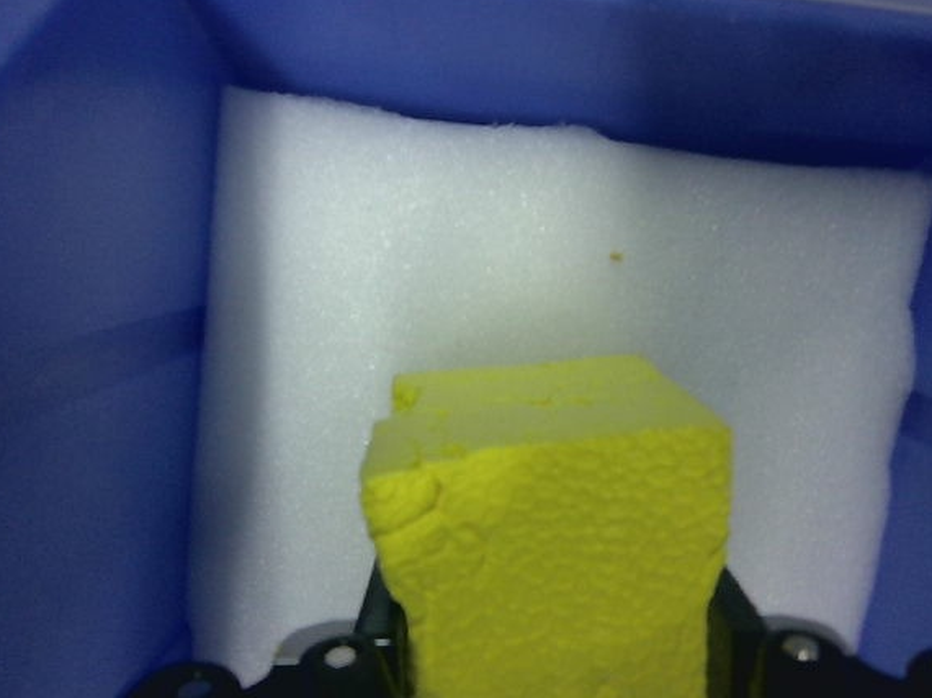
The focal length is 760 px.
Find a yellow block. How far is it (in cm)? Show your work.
Pixel: (546, 502)
Opposite edges: (370, 527), (725, 527)
Apparent span = 725 − 370 = 355 px
Physical span ≈ 5.8 cm
Depth = focal length × physical span / apparent span = 760 × 5.8 / 355 = 12.4 cm
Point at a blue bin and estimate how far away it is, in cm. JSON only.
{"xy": [98, 558], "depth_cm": 16.0}
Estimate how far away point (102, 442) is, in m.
0.157
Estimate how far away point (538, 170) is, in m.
0.190
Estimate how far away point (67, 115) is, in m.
0.134
